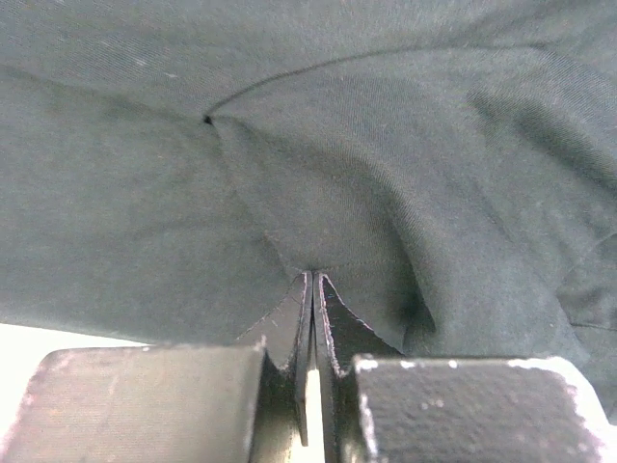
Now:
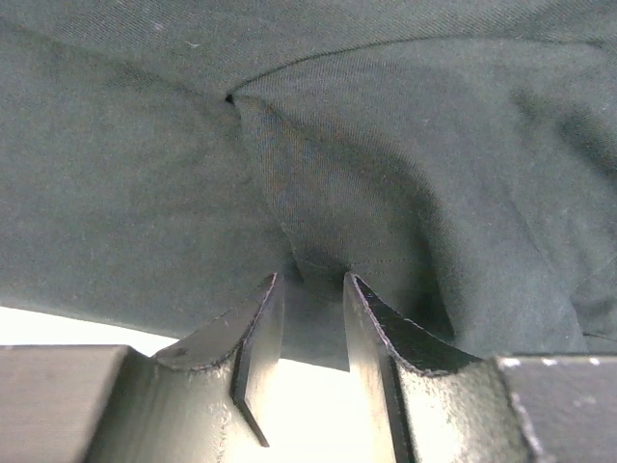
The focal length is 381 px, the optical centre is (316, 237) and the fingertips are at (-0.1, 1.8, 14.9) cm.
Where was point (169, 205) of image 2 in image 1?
[163, 222]
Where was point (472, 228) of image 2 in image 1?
[437, 220]
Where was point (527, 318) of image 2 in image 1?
[507, 307]
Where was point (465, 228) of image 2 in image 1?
[429, 221]
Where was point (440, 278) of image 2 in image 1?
[415, 271]
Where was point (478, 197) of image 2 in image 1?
[443, 193]
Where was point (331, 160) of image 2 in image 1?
[304, 169]
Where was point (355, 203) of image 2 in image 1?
[332, 207]
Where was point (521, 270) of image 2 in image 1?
[493, 260]
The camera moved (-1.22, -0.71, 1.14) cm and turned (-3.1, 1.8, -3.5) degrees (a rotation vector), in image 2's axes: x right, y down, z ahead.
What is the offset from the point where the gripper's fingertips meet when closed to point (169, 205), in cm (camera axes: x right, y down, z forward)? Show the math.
Match in image 1: (163, 222)
Lens distortion: small
Without the rotation = (163, 222) rotated by (3.1, -1.8, 3.5) degrees = (150, 191)
Disparity in x = 150 - 169 = -19 px
Pixels from centre = 150 - 316 = -166 px
Depth = (focal length × move right - pixels from centre × move ahead) / disparity = (381 × (-1.22) - (-166) × 1.14) / (-19) = (-464.82 - (-189.24)) / (-19) = -275.58 / (-19) = 14.5 cm
Right of the camera = (x - centre x) × depth / focal length = (169 - 316) × 14.5 / 381 = -5.6 cm
Down from the camera = (y - centre y) × depth / focal length = (205 - 237) × 14.5 / 381 = -1.2 cm
Offset = (right, down, depth) - fingertips = (-5.6, -1.2, 14.5) - (-0.1, 1.8, 14.9) = (-5.5, -3.0, -0.4) cm
Between the fingers? no
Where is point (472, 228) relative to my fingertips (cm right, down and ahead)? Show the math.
Match in image 1: (437, 220)
Lens distortion: small
Without the rotation = (437, 220) rotated by (3.1, -1.8, 3.5) degrees = (426, 207)
Disparity in x = 426 - 472 = -46 px
Pixels from centre = 426 - 316 = 110 px
Depth = (focal length × move right - pixels from centre × move ahead) / disparity = (381 × (-1.22) - 110 × 1.14) / (-46) = (-464.82 - 125.4) / (-46) = -590.22 / (-46) = 12.8 cm
Right of the camera = (x - centre x) × depth / focal length = (472 - 316) × 12.8 / 381 = 5.2 cm
Down from the camera = (y - centre y) × depth / focal length = (228 - 237) × 12.8 / 381 = -0.3 cm
Offset = (right, down, depth) - fingertips = (5.2, -0.3, 12.8) - (-0.1, 1.8, 14.9) = (5.3, -2.1, -2.1) cm
Between the fingers? no
